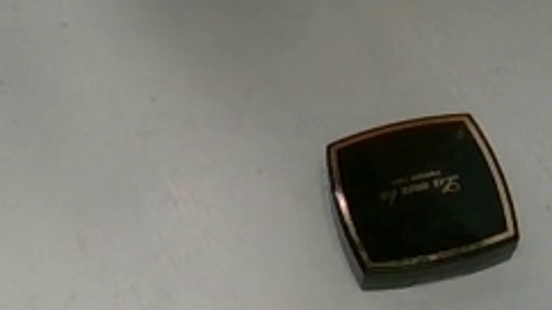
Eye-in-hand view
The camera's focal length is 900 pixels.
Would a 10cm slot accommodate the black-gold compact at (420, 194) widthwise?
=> Yep
